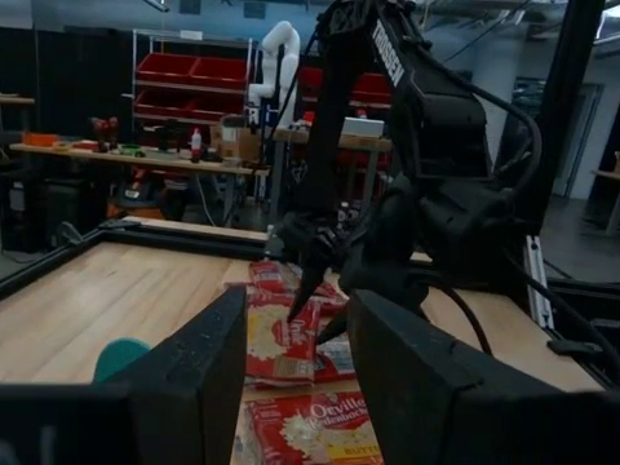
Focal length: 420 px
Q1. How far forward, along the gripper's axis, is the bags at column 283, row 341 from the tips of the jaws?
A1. 26.9 centimetres or so.

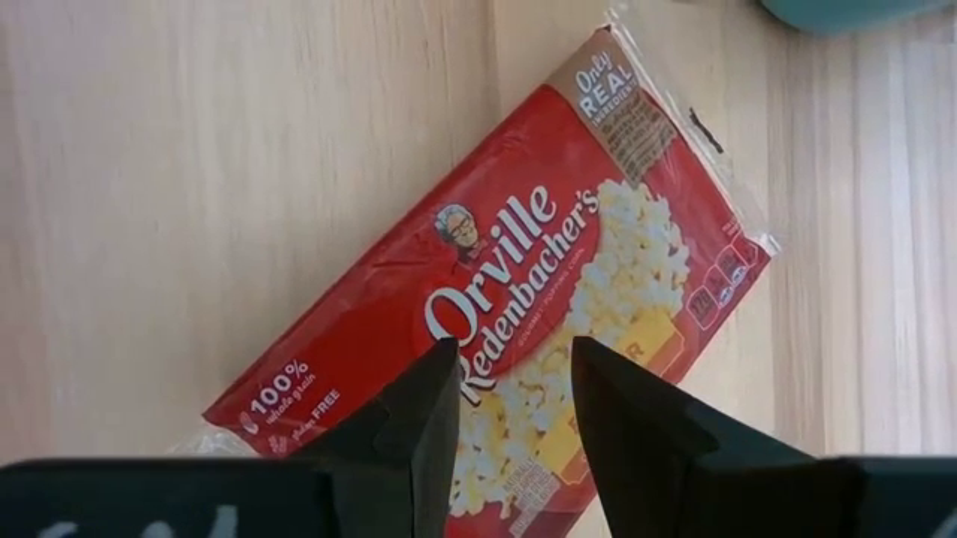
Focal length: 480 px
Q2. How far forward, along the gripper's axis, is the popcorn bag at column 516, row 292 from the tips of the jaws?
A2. 2.9 centimetres or so.

